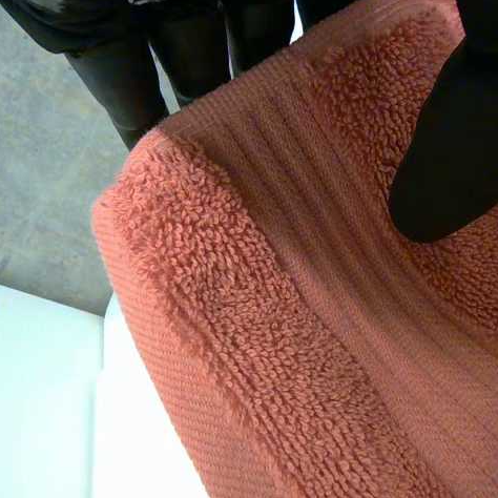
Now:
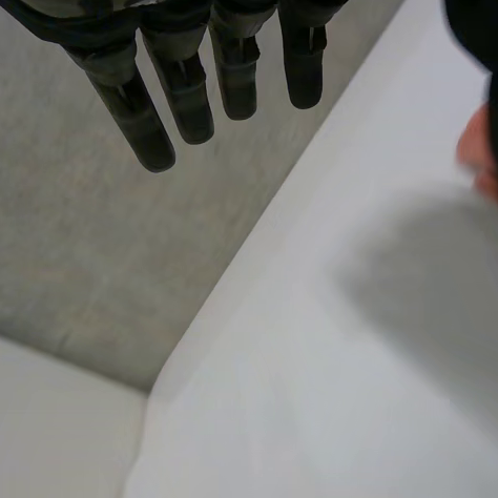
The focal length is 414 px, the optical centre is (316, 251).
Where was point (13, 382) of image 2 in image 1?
out of view
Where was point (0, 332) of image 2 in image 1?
out of view
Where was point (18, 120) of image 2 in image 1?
out of view
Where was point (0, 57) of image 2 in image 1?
out of view
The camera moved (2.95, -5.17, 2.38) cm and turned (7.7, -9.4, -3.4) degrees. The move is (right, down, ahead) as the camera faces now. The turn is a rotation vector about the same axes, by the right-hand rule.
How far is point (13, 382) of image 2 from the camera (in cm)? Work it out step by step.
Match in image 1: out of view, so can't triangulate
Estimated depth ≈ 50.9 cm
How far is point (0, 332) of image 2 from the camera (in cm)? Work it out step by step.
Match in image 1: out of view, so can't triangulate
Estimated depth ≈ 53.4 cm
